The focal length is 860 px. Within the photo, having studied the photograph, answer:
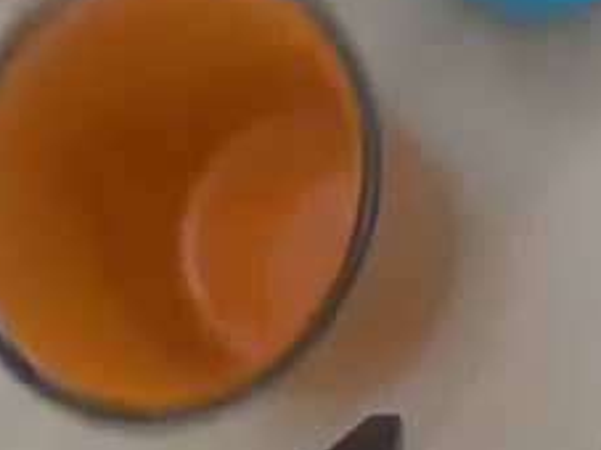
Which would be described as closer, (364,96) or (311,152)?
(364,96)

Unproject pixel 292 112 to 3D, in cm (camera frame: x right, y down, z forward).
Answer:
(-0.1, -3.6, 28.7)

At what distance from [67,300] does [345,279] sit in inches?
3.39

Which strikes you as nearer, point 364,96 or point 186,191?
point 364,96

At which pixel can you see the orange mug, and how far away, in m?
(157, 178), 0.281 m

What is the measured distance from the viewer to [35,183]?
0.245 metres

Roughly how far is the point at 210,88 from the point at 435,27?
0.251 feet

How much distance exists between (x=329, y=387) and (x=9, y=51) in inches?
5.30

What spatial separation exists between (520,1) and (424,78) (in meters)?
0.040

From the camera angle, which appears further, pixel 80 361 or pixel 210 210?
pixel 210 210

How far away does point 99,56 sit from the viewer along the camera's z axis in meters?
0.244

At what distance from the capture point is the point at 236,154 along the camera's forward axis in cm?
29.4

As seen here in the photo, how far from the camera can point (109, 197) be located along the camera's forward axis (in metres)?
0.268

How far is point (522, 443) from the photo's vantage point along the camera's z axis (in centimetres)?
25.2

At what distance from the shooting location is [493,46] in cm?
27.6

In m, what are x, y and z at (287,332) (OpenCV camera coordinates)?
(-0.003, 0.035, 0.286)

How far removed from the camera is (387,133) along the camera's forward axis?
0.288 meters

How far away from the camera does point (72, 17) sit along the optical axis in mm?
233
